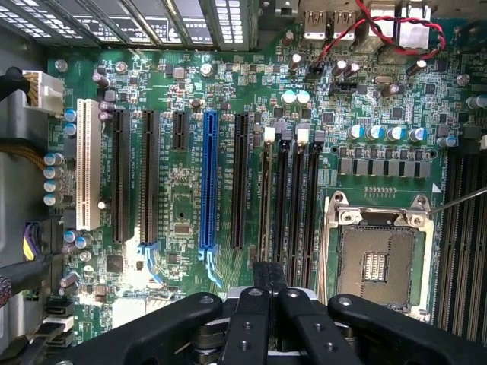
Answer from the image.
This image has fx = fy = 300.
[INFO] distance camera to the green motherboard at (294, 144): 198 millimetres
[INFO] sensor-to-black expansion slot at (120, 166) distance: 194 millimetres
